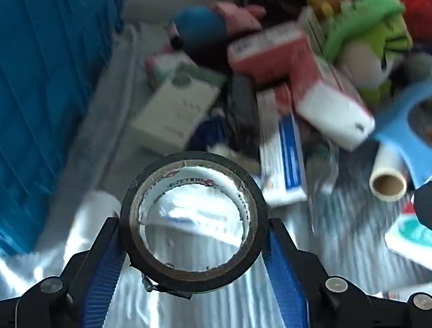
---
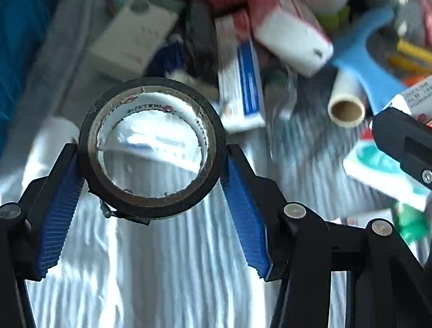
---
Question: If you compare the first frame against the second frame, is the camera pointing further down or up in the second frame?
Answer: Down.

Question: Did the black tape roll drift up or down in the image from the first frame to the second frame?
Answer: Up.

